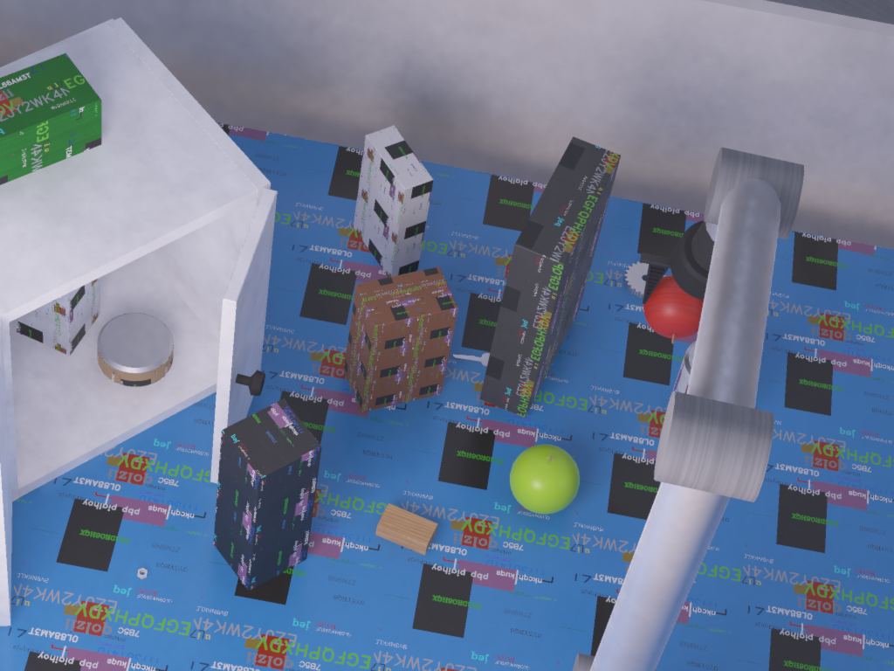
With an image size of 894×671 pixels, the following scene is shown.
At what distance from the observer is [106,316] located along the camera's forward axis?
2583mm

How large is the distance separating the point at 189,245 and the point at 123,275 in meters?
0.135

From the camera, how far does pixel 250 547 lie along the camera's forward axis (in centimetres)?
234.1

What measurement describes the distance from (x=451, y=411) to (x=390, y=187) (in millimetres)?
267

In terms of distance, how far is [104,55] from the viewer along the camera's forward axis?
240.3cm

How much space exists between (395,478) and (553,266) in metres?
0.320

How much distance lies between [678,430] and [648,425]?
0.860 m

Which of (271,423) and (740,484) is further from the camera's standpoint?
(271,423)

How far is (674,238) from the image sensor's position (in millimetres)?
2781

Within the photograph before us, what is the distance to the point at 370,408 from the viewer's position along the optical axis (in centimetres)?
256.3

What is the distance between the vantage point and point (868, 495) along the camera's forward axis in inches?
101.56

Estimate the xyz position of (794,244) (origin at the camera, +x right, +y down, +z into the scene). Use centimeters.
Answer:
(43.3, -11.4, 280.0)

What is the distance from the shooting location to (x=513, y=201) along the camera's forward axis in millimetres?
2787

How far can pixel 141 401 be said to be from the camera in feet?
8.258

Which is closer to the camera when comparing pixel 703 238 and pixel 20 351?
pixel 703 238

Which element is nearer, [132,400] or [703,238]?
[703,238]

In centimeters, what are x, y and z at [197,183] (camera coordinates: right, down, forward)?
(-25.6, -15.6, 231.0)

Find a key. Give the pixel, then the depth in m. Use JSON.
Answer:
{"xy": [473, 358], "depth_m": 2.627}

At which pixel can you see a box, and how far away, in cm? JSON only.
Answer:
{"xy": [548, 275], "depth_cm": 238.9}
